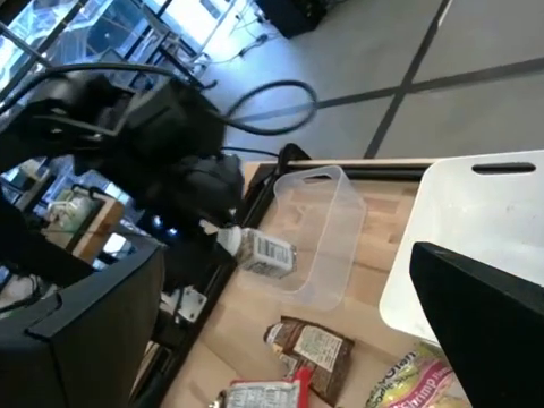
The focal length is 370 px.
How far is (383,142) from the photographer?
191.7 centimetres

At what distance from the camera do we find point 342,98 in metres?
2.408

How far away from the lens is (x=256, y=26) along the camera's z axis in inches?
170.15

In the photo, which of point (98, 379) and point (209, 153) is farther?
point (209, 153)

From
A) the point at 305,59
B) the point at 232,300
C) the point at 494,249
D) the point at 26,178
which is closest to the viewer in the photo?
the point at 494,249

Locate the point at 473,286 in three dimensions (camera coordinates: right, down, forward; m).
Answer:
(0.044, 0.018, 0.082)

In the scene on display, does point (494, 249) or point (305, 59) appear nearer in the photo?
point (494, 249)

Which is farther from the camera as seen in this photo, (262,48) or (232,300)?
(262,48)

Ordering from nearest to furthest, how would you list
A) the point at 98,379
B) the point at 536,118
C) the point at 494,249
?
1. the point at 98,379
2. the point at 494,249
3. the point at 536,118

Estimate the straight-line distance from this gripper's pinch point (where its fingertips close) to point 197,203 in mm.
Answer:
281

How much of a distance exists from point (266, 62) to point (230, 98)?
1.699ft

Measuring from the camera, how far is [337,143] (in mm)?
2186

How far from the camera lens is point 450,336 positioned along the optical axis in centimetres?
9.1

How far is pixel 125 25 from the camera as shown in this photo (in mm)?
4149

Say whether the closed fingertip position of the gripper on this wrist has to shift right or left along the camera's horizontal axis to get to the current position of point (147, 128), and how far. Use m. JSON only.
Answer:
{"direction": "left", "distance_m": 0.117}

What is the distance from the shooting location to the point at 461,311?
8.6 centimetres

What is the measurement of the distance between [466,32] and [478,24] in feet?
0.211

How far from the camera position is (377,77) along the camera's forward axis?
2.271m

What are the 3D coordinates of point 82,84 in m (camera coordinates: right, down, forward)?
(-0.170, -0.107, 0.323)

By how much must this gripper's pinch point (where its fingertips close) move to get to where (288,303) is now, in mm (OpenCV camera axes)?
(17, 130, 443)

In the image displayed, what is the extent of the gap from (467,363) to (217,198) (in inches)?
12.36

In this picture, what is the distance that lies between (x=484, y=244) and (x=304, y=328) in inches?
9.49

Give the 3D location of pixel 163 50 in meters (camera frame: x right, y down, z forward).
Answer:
(-1.325, -1.878, 4.442)

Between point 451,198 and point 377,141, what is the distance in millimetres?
1597

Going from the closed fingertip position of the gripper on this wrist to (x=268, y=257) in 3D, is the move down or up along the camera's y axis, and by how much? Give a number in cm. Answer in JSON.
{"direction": "down", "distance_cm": 5.0}

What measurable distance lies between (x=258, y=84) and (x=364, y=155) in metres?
1.928

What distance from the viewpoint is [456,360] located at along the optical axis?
8.9 cm
